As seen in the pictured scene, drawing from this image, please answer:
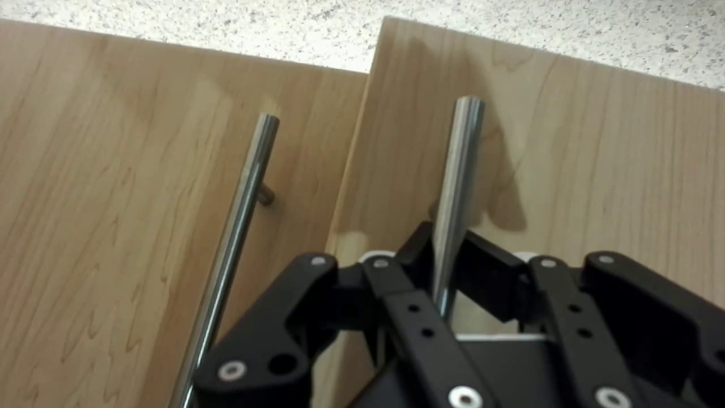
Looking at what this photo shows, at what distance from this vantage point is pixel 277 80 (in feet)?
0.850

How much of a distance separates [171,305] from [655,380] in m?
0.222

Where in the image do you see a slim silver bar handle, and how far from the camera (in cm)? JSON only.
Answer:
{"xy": [464, 136], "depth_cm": 14.9}

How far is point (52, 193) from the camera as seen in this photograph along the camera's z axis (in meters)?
0.253

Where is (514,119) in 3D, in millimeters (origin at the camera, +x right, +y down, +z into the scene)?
(71, -41, 198)

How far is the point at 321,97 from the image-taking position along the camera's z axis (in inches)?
9.99

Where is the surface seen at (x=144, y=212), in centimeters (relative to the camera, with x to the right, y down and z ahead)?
(-13.1, 0.5, 24.6)

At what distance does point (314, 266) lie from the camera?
120 millimetres

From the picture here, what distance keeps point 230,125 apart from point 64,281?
131 mm

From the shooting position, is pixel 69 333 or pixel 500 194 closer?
pixel 500 194

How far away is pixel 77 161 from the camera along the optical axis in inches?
10.12

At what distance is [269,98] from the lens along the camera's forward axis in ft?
0.842

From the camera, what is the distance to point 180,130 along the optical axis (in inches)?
10.11

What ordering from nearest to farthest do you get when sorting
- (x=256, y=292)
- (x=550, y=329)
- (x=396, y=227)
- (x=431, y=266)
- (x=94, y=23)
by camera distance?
(x=550, y=329)
(x=431, y=266)
(x=396, y=227)
(x=256, y=292)
(x=94, y=23)

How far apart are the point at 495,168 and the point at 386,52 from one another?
7.7 centimetres

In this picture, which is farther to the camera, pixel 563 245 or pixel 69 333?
pixel 69 333

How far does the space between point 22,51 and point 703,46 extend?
0.736 m

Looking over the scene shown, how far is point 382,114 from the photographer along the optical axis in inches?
7.62
